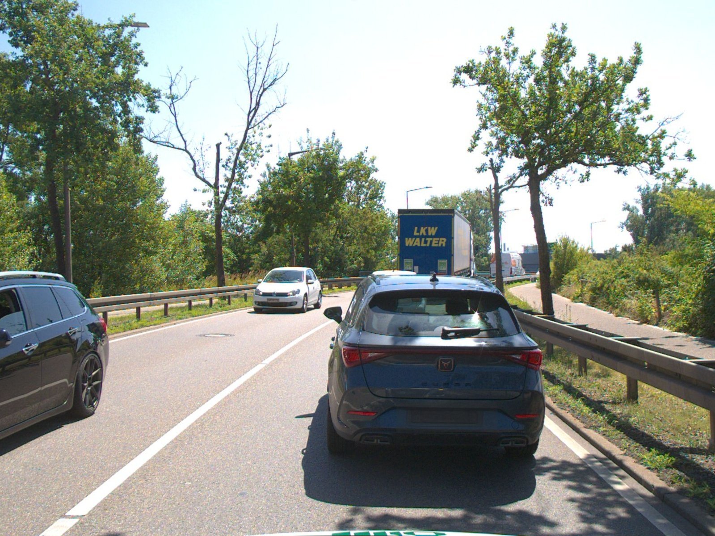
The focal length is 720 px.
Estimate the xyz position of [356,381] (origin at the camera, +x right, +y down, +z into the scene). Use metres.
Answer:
(-0.01, 0.77, 5.13)

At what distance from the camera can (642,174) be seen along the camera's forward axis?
46.0 feet

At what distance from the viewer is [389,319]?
5.19 m

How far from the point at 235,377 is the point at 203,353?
281 centimetres

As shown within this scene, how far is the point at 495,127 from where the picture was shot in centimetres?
1691

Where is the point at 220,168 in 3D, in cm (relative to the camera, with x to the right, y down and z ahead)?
(-541, -375, 2843)

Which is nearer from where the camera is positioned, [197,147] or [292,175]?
[197,147]

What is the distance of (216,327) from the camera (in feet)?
59.3

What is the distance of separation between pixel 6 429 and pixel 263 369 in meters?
5.57

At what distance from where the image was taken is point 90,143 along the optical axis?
52.3 ft

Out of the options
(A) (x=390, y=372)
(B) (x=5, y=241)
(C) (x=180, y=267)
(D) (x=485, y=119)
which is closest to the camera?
(A) (x=390, y=372)

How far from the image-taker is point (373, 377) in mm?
5109

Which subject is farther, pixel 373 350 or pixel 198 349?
pixel 198 349

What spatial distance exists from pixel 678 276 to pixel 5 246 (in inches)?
869

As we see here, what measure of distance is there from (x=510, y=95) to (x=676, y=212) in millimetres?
7785

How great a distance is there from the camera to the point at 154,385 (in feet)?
30.7

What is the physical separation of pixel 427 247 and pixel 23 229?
16.8 m

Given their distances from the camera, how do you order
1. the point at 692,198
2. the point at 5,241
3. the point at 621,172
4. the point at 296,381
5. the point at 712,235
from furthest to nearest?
the point at 5,241 → the point at 692,198 → the point at 621,172 → the point at 712,235 → the point at 296,381

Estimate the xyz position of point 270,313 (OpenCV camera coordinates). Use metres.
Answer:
(-2.84, 1.41, 23.48)

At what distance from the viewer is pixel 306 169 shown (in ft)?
133

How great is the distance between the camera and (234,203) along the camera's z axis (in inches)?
1111

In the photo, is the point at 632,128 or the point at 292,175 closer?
the point at 632,128

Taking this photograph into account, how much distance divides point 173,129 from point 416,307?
868 inches
